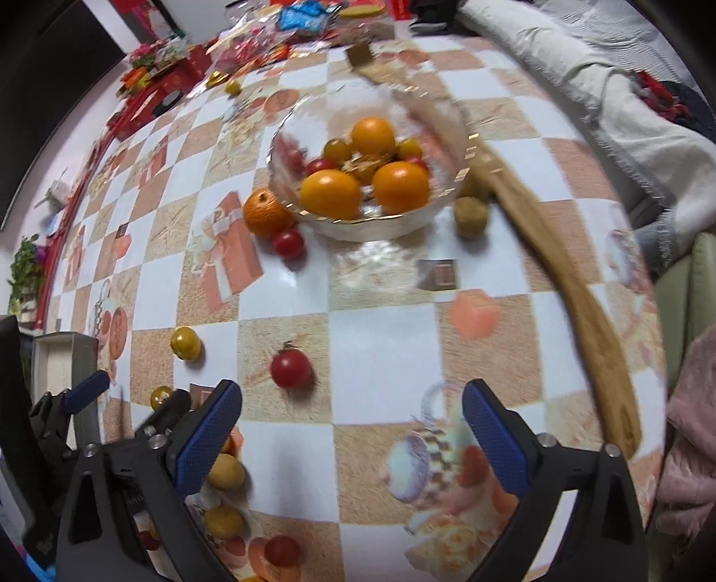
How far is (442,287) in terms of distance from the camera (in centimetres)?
15.6

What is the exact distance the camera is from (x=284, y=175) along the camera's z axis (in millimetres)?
159

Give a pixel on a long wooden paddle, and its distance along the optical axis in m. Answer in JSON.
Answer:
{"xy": [559, 267], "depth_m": 0.132}

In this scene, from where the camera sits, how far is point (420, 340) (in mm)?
151

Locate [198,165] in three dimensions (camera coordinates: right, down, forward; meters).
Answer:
(-0.163, -0.150, 0.234)

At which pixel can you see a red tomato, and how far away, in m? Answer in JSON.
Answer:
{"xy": [290, 367], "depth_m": 0.141}

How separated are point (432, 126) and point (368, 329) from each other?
150mm

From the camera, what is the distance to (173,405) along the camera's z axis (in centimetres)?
13.6

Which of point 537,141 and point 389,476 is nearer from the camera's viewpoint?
point 389,476

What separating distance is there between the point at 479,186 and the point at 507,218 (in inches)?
1.24

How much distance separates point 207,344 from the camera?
0.175 meters

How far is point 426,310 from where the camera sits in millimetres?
154

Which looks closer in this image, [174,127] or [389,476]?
[389,476]

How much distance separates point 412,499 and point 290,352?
0.110m

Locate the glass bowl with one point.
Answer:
(452,196)

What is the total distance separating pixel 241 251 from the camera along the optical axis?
18.8 centimetres

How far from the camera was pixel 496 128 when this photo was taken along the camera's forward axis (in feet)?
0.582

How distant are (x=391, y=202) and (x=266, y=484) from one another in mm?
189

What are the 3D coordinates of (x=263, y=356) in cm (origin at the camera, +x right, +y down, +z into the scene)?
(-5.5, 3.2, 16.5)

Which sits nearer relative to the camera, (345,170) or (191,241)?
(345,170)
